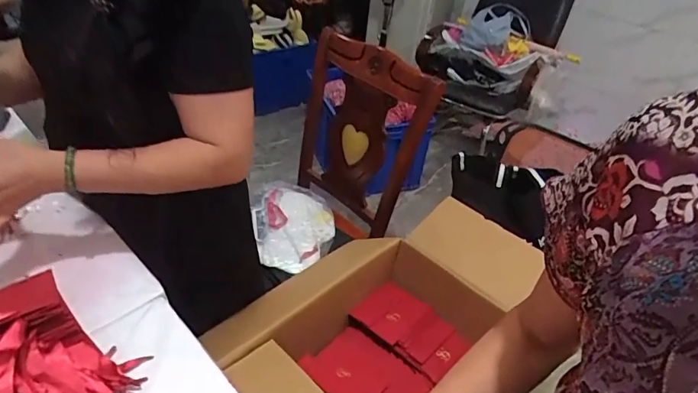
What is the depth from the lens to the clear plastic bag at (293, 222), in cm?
127.8
